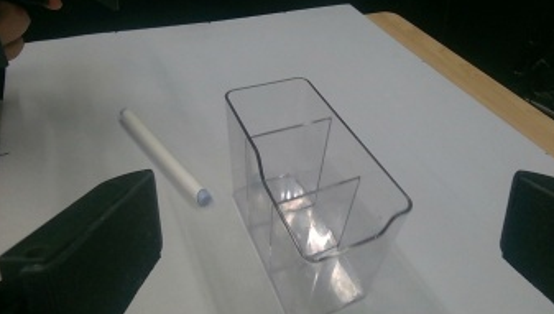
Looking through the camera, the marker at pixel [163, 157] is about 32 cm away.
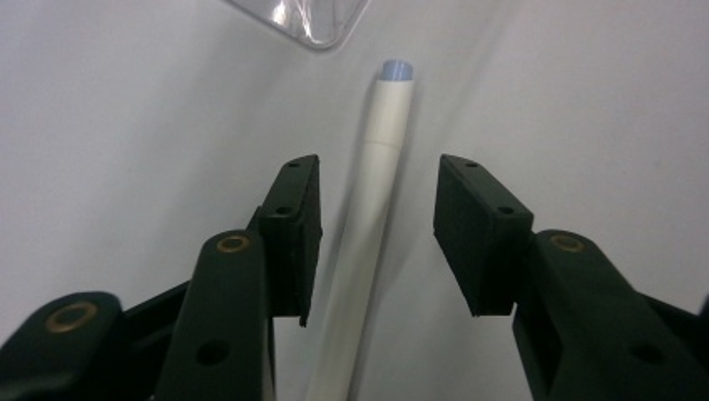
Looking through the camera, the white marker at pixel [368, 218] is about 12 cm away.
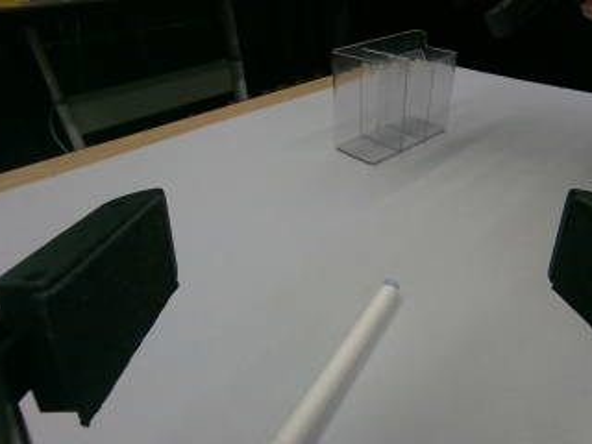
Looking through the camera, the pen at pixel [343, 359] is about 21 cm away.
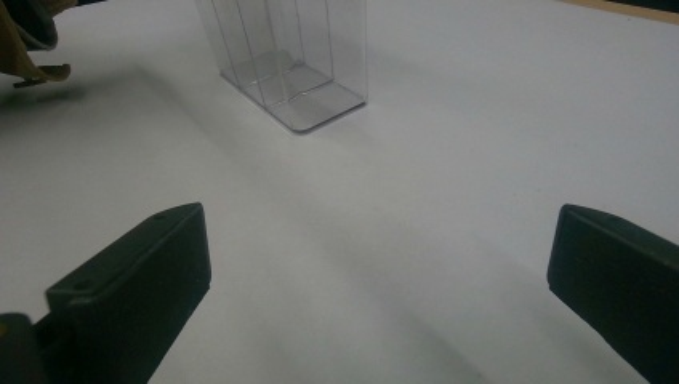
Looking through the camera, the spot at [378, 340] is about 12 cm away.
